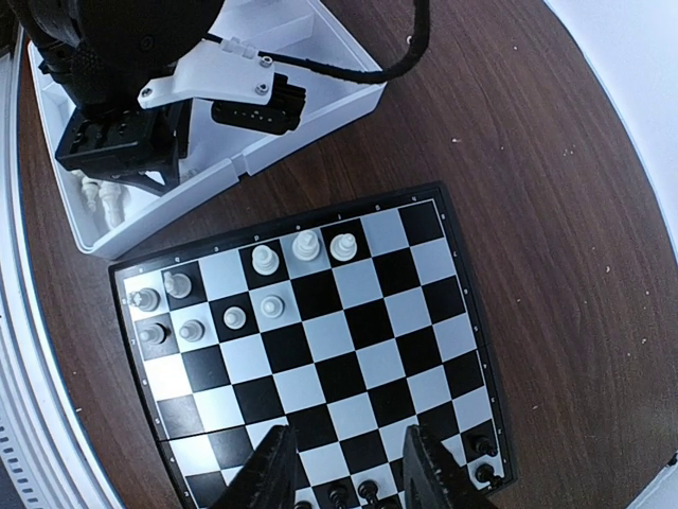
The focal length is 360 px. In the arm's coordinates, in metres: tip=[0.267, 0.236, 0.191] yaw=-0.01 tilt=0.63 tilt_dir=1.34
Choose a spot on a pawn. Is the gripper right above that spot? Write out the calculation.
Pawn: pixel (265, 259)
Going straight down, the gripper lands at: (315, 371)
Error right in the image ≈ -0.035 m
Error up in the image ≈ 0.080 m
Image right, in the arm's axes = (cos(yaw), sin(yaw)) = (cos(-0.01), sin(-0.01)) = (1.000, -0.010)
Image up, in the arm's axes = (-sin(yaw), cos(yaw)) = (0.010, 1.000)
Move = error right × image right + error up × image up = -0.035 × (1.000, -0.010) + 0.080 × (0.010, 1.000) = (-0.034, 0.080) m
Goal = tip + move = (0.267, 0.236) + (-0.034, 0.080) = (0.233, 0.316) m
Length of the move = √((-0.034)² + 0.080²) = 0.087 m
Lined up (within 0.02 m)? 0.087 ≥ 0.02, so no
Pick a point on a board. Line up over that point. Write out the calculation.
Board: pixel (375, 350)
Going straight down, the gripper lands at: (315, 371)
Error right in the image ≈ 0.045 m
Error up in the image ≈ 0.014 m
Image right, in the arm's axes = (cos(yaw), sin(yaw)) = (cos(-0.01), sin(-0.01)) = (1.000, -0.010)
Image up, in the arm's axes = (-sin(yaw), cos(yaw)) = (0.010, 1.000)
Move = error right × image right + error up × image up = 0.045 × (1.000, -0.010) + 0.014 × (0.010, 1.000) = (0.045, 0.014) m
Goal = tip + move = (0.267, 0.236) + (0.045, 0.014) = (0.312, 0.250) m
Length of the move = √(0.045² + 0.014²) = 0.047 m
Lined up already (within 0.02 m)? 0.047 ≥ 0.02, so no
